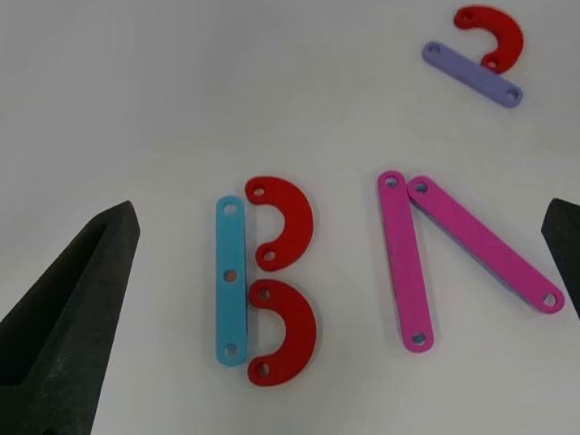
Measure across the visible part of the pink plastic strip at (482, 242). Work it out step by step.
Physical span: about 13.2 cm
Edge pixels: (410, 181), (559, 309)
Span in pixels = sqrt((559 - 410)^2 + (309 - 181)^2) = 196 px
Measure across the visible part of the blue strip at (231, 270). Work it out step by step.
Physical span: about 12.0 cm
Edge pixels: (231, 195), (231, 366)
Span in pixels = 366 - 195 = 171 px
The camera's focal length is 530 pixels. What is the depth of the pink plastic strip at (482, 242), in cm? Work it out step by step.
Depth = focal length * physical span / span in pixels = 530 * 13.2 / 196 = 35.7 cm
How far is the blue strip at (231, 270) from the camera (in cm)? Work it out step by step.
Depth = focal length * physical span / span in pixels = 530 * 12.0 / 171 = 37.2 cm
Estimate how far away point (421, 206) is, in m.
0.374
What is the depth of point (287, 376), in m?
0.335
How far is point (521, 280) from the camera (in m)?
0.348
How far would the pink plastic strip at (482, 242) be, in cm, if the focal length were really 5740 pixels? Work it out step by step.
Depth = focal length * physical span / span in pixels = 5740 * 13.2 / 196 = 386.6 cm
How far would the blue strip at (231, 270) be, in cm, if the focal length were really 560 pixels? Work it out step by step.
Depth = focal length * physical span / span in pixels = 560 * 12.0 / 171 = 39.3 cm
